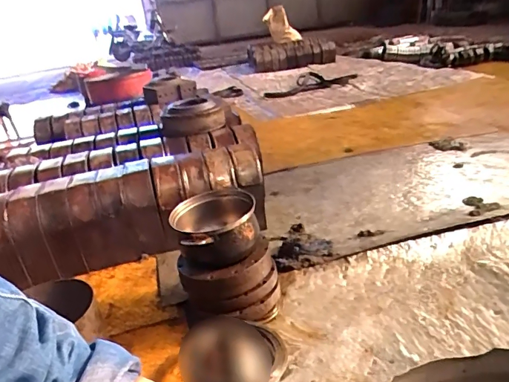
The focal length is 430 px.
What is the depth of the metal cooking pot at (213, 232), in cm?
109.4
